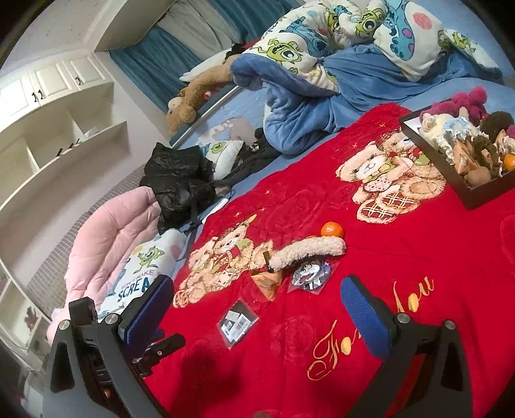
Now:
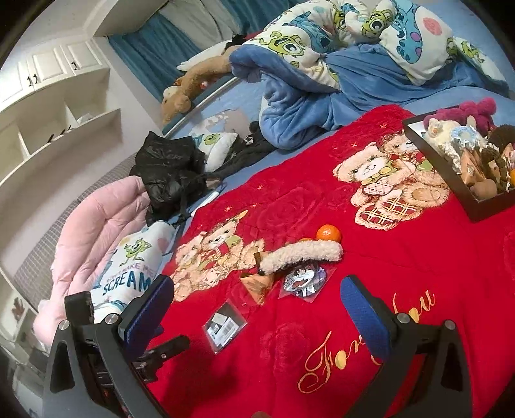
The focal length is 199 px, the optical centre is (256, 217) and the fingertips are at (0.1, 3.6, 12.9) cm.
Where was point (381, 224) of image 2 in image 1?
[381, 218]
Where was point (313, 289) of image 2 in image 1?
[319, 282]
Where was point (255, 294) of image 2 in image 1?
[265, 291]
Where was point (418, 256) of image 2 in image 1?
[416, 245]
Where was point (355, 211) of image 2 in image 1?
[356, 208]
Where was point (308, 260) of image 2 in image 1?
[313, 256]
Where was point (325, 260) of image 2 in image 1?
[329, 254]
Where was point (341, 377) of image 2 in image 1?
[347, 363]
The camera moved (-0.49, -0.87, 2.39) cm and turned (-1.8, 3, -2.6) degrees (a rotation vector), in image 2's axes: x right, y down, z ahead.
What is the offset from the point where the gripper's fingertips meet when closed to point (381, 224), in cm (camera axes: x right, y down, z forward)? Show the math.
In image 1: (381, 218)
Lens distortion: large, but it mostly cancels out here
Corrected for the turn = (381, 218) rotated by (1.8, -3, 2.6) degrees = (367, 217)
Parallax in x = 367 - 381 = -14 px
Pixels from centre = 367 - 256 = 111 px
Depth = (focal length * move right - pixels from centre * move ahead) / parallax = (199 * (-0.49) - 111 * 2.39) / (-14) = (-97.51 - 265.29) / (-14) = -362.8 / (-14) = 25.9 cm
Right of the camera ≈ 19.0 cm
Down from the camera ≈ 1.0 cm
From the fingertips = (right, down, depth) - fingertips = (19.0, 1.0, 25.9) - (0.1, 3.6, 12.9) = (18.9, -2.6, 13.0) cm
Between the fingers? no
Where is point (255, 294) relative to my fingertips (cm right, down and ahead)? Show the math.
In image 1: (265, 291)
Lens distortion: too large to triangulate
Estimated depth ≈ 30.0 cm
Right of the camera ≈ -0.2 cm
Down from the camera ≈ 12.2 cm
From the fingertips = (right, down, depth) - fingertips = (-0.2, 12.2, 30.0) - (0.1, 3.6, 12.9) = (-0.3, 8.6, 17.1) cm
Between the fingers? no
